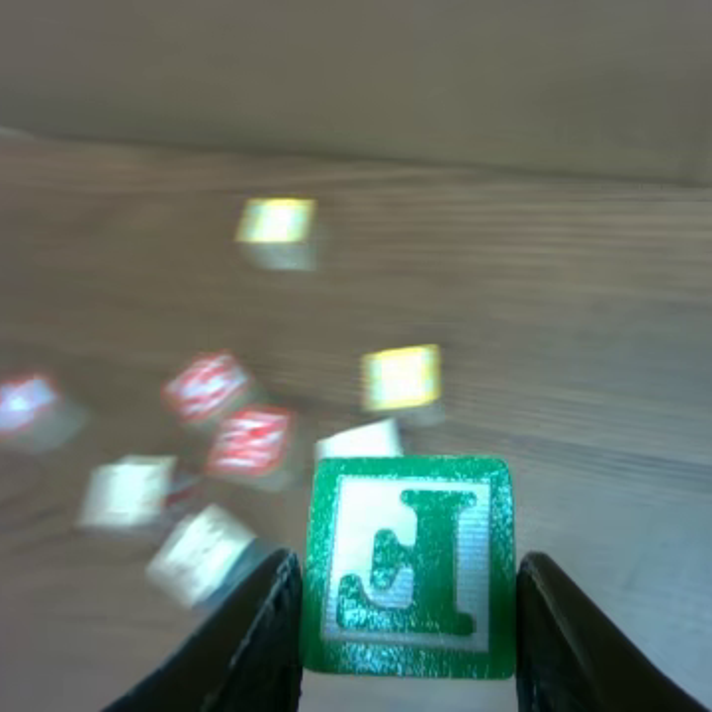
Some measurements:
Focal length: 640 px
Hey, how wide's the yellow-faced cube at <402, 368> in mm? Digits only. 37
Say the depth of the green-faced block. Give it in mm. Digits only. 93
